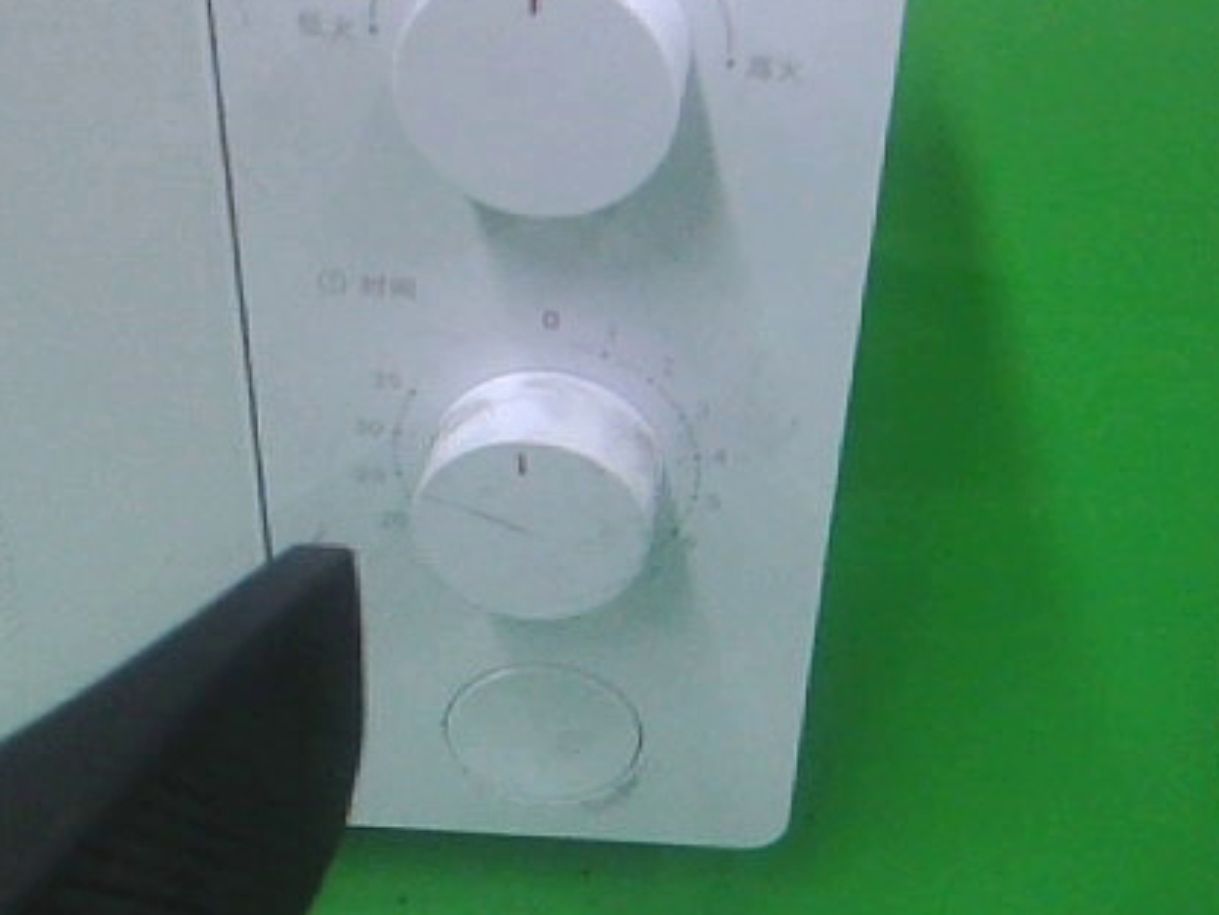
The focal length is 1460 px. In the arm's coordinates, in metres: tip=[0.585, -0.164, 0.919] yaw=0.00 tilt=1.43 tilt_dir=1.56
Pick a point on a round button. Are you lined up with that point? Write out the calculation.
Round button: pixel (543, 737)
Going straight down, the gripper lands: below the picture
Offset right in the picture: about -0.033 m
Offset up in the picture: about 0.106 m
Picture right, in the arm's axes = (cos(yaw), sin(yaw)) = (cos(0.00), sin(0.00)) = (1.000, 0.000)
Picture up, in the arm's axes = (-sin(yaw), cos(yaw)) = (0.000, 1.000)
Move = offset right * picture right + offset up * picture up = -0.033 * (1.000, 0.000) + 0.106 * (0.000, 1.000) = (-0.033, 0.106) m
Goal = tip + move = (0.585, -0.164) + (-0.033, 0.106) = (0.552, -0.058) m
Distance to move = sqrt((-0.033)^2 + 0.106^2) = 0.111 m
Lined up (within 0.02 m)? 0.111 >= 0.02, so no
